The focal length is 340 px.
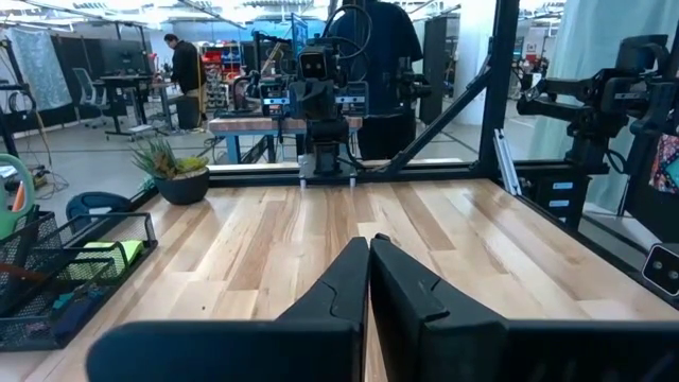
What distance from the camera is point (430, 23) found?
4.230m

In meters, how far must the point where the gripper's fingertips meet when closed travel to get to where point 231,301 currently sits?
0.328

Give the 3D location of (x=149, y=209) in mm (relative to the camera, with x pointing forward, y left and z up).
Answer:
(649, 366, -29)

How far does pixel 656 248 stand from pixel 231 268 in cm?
50.1

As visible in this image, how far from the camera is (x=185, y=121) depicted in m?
4.505

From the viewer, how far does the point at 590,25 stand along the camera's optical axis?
2.236 meters

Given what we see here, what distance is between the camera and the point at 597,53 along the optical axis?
2.241 meters

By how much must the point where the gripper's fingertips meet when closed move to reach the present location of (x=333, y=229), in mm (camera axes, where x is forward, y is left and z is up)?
(447, 23, -38)

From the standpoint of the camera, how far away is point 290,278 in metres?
0.430

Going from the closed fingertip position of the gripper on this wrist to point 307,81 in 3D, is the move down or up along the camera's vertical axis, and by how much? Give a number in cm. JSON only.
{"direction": "up", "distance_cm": 21.3}

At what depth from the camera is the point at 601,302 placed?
373 millimetres

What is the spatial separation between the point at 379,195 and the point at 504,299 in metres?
0.346

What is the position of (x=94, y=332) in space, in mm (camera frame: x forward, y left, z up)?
(346, 252, -141)

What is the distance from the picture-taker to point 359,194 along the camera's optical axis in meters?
0.700

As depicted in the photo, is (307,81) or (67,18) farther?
(67,18)

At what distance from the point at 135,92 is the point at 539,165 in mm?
5002

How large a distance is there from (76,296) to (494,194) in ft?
2.231

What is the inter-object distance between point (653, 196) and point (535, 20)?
11.665ft

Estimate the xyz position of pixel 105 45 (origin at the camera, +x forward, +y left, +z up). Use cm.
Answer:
(423.3, 294.3, 185.9)

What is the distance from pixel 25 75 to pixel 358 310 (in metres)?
4.531

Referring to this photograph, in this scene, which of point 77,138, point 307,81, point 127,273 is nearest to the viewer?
point 127,273

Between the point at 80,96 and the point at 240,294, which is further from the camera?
the point at 80,96

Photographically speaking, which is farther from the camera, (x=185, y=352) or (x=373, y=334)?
(x=373, y=334)

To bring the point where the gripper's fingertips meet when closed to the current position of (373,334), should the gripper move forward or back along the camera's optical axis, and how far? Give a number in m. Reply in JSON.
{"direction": "forward", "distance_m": 0.227}

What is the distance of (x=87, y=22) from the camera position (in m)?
4.148

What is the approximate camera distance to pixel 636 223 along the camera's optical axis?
6.820 ft

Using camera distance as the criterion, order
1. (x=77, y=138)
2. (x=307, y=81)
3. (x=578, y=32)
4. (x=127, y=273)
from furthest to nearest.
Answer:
(x=77, y=138), (x=578, y=32), (x=307, y=81), (x=127, y=273)
